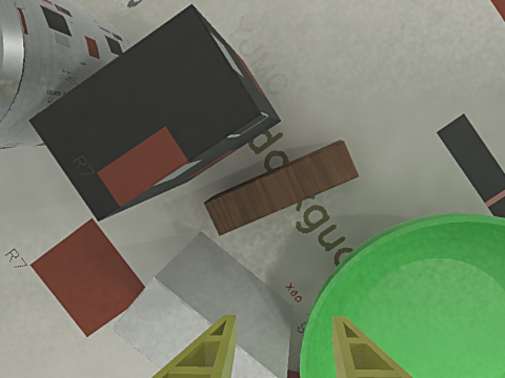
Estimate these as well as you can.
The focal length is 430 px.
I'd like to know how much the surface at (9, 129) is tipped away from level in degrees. 90°
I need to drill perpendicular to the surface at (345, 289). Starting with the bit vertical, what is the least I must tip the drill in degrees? 38°
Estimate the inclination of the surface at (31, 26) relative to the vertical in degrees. 0°
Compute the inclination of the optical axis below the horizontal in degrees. 79°
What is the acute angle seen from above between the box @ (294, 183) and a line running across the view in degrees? 24°
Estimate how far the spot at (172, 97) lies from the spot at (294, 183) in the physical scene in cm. 10 cm
